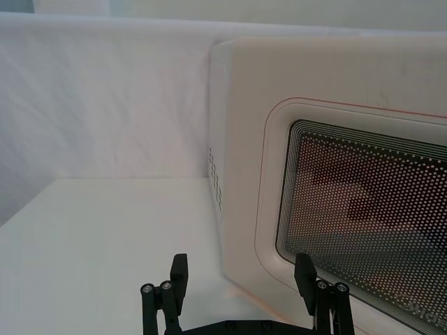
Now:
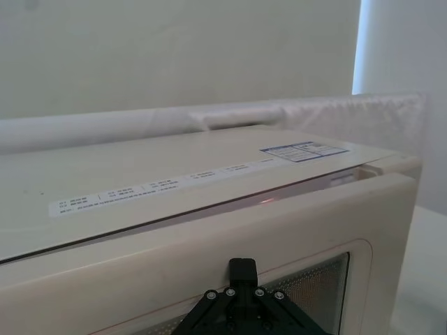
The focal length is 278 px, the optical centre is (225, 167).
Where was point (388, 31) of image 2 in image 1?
out of view
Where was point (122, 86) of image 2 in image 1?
[299, 10]
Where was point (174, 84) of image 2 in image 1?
[344, 13]
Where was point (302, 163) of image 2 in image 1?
out of view
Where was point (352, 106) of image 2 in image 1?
out of view
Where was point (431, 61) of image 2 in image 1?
out of view
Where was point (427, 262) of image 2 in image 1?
out of view
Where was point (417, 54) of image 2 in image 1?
out of view
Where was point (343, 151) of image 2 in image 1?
out of view
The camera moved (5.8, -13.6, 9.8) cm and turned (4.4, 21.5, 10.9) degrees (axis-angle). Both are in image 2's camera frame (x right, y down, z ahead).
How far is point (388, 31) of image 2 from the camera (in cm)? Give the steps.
In image 1: out of view, so can't triangulate
Depth ≈ 78.0 cm
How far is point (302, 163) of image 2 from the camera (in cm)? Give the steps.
In image 1: out of view, so can't triangulate
Depth ≈ 28.8 cm
